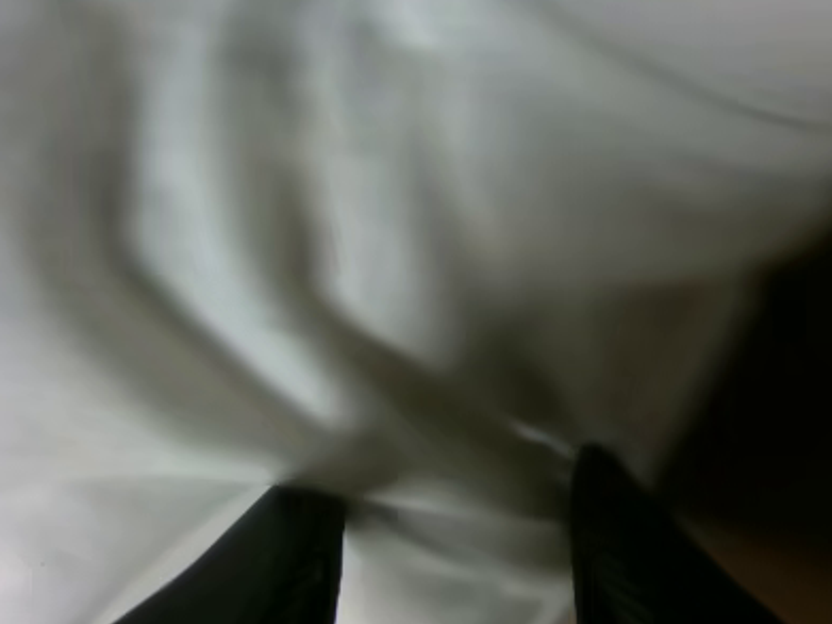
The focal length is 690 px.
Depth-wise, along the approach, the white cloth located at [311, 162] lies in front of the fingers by 17 millimetres.
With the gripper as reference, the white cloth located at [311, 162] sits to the left.
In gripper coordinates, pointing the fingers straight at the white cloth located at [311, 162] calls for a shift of 20 millimetres to the left and 43 millimetres up.
